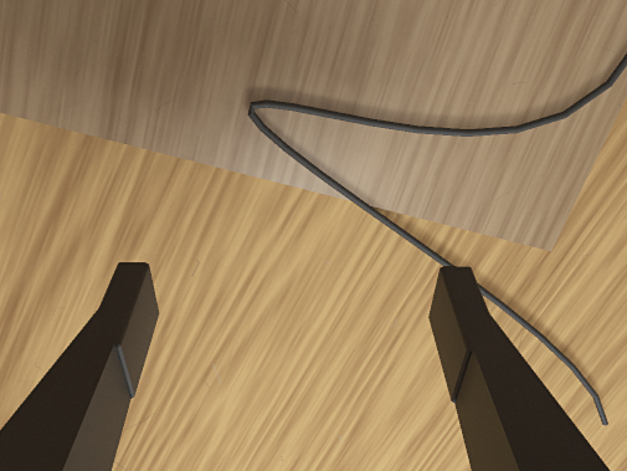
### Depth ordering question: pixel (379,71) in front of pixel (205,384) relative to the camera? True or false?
true

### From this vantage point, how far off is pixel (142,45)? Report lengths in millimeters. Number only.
198

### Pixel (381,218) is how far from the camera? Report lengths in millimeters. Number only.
236

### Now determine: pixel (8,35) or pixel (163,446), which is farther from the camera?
pixel (163,446)

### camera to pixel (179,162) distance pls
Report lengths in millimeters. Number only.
219

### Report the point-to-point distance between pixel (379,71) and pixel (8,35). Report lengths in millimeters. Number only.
146

